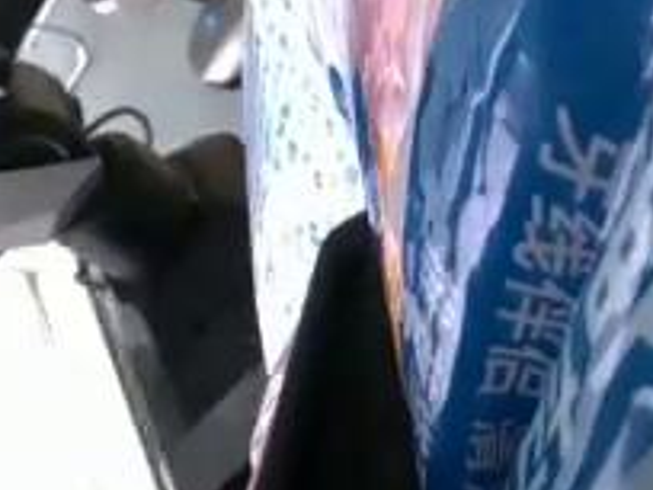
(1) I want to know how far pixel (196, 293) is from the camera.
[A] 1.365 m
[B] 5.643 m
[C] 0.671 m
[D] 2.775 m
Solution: [C] 0.671 m
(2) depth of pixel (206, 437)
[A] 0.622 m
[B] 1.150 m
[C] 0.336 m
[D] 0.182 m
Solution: [A] 0.622 m
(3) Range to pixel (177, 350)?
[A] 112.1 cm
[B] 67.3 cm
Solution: [B] 67.3 cm
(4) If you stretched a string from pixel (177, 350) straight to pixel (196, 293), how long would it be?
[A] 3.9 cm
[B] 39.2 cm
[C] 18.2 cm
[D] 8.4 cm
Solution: [A] 3.9 cm
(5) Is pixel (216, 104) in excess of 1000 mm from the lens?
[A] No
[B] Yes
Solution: [B] Yes
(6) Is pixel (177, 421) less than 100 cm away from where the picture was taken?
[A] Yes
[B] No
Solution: [A] Yes
